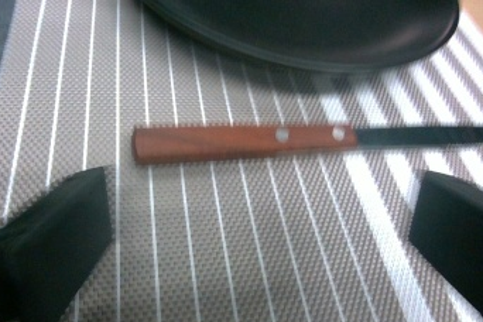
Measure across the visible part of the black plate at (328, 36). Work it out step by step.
Physical size ≈ 13.5 cm
Edge pixels: (192, 36), (451, 36)
Apparent size = 451 - 192 = 259 px
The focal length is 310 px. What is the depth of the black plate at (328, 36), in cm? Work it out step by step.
Distance from the camera = focal length · physical size / apparent size = 310 · 13.5 / 259 = 16.2 cm
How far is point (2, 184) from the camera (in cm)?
11.5
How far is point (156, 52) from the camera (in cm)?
16.1
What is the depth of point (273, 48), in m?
0.146
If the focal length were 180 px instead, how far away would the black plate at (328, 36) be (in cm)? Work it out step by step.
Distance from the camera = focal length · physical size / apparent size = 180 · 13.5 / 259 = 9.4 cm
